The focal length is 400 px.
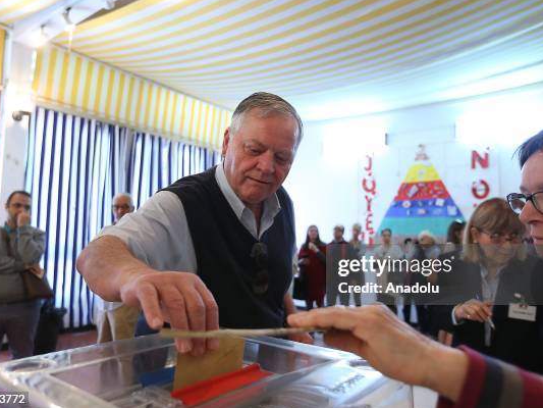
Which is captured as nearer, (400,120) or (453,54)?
(453,54)

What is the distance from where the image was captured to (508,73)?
4.70m

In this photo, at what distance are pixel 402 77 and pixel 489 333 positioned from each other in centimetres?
387

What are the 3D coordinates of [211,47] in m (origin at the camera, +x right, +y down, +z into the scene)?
(-0.62, -1.60, 4.10)

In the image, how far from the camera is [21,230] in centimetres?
299

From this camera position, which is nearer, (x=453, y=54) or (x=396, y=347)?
(x=396, y=347)

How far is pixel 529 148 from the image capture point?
96 cm

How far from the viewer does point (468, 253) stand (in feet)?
5.65

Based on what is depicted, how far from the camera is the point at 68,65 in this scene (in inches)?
179

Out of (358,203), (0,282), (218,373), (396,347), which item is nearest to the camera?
(396,347)

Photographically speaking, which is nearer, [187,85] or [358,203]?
[187,85]

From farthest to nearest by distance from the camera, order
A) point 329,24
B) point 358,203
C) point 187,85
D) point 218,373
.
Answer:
point 358,203, point 187,85, point 329,24, point 218,373

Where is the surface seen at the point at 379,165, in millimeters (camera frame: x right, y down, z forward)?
(1687, -596, 6254)

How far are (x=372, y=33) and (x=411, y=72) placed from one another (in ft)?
3.84

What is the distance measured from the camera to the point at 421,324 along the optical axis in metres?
3.60

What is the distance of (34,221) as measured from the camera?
4256 millimetres

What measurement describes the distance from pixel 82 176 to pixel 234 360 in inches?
178

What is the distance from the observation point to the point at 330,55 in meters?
4.15

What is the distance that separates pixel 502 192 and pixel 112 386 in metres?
5.67

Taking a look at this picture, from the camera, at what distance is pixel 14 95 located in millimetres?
4032

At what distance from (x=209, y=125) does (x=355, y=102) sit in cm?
231

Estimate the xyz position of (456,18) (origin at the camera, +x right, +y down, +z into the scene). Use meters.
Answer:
(1.57, -1.56, 3.39)

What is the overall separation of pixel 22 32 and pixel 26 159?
49.2 inches
